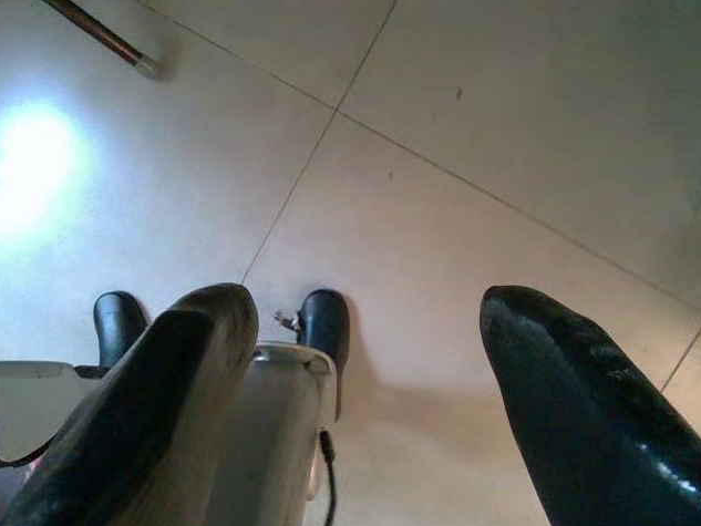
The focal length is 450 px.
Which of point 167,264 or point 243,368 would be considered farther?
point 167,264

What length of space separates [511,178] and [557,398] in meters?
0.604

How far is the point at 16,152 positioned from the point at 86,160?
0.349 ft

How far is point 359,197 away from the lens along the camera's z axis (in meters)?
0.636

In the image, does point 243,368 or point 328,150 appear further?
point 328,150

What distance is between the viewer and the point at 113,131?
2.098ft

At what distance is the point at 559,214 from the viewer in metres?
0.625

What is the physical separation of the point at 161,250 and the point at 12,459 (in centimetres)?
39.0

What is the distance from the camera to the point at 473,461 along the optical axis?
2.086 feet

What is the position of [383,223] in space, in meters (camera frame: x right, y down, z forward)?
(0.047, -0.057, 0.635)

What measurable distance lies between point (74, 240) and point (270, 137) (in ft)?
1.056

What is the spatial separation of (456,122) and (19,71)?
24.73 inches

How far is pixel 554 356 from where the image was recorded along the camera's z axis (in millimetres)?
70

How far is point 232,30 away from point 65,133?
0.281m

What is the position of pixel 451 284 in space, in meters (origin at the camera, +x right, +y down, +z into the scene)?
(0.142, 0.029, 0.633)

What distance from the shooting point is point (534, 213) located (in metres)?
0.626

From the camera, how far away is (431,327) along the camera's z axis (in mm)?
635

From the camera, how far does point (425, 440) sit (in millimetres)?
640

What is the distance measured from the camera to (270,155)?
0.640 meters

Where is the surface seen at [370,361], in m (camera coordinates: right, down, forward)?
(0.028, 0.141, 0.643)
